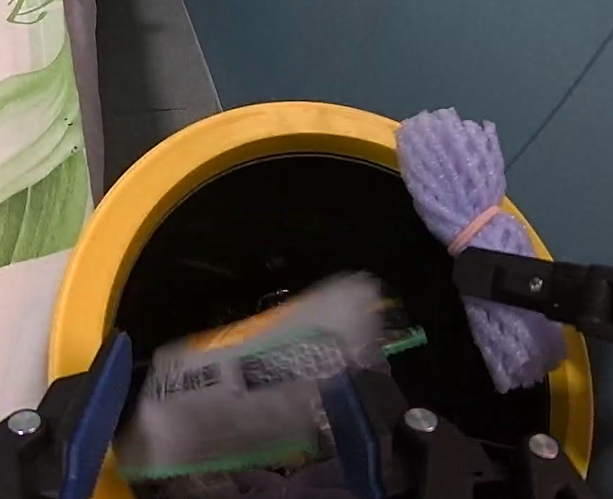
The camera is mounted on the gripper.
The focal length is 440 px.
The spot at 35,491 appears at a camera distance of 0.056 m.
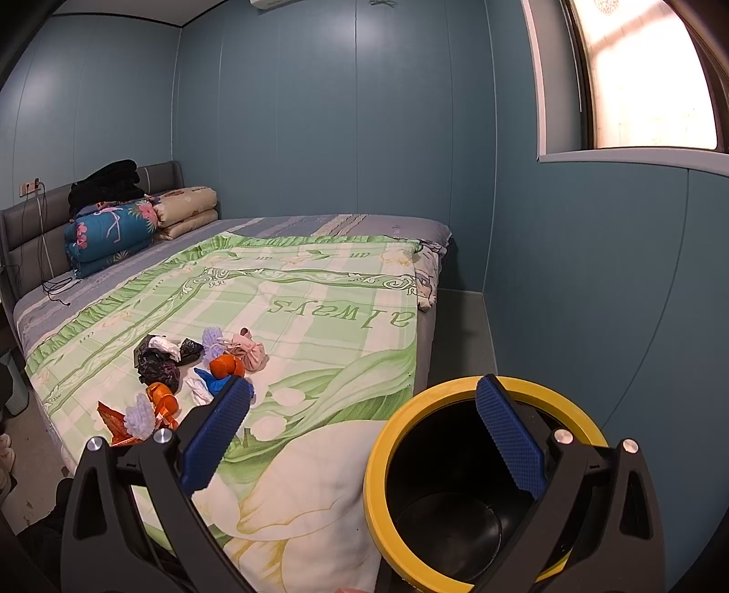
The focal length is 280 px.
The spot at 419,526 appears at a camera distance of 0.250 m.
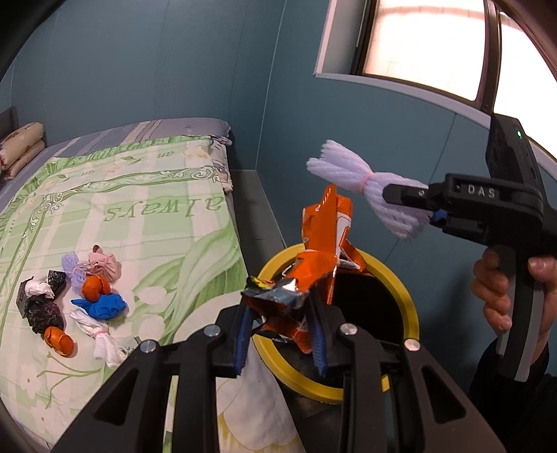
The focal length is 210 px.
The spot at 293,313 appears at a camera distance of 0.107 m.
